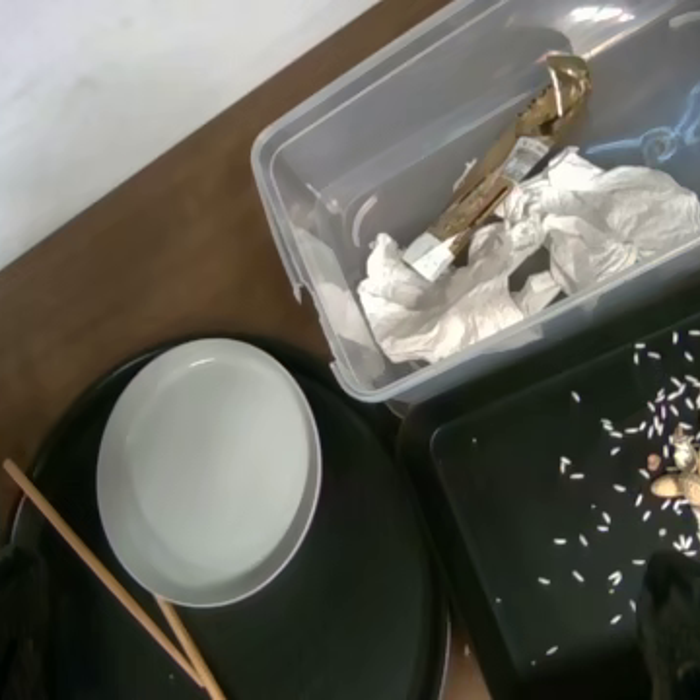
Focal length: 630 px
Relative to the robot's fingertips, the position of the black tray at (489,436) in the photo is higher.
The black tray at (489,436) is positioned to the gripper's right.
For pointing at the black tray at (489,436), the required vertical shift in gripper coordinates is down.
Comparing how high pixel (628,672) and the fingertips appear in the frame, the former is lower.
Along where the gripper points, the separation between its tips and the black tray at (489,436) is 261 millimetres.
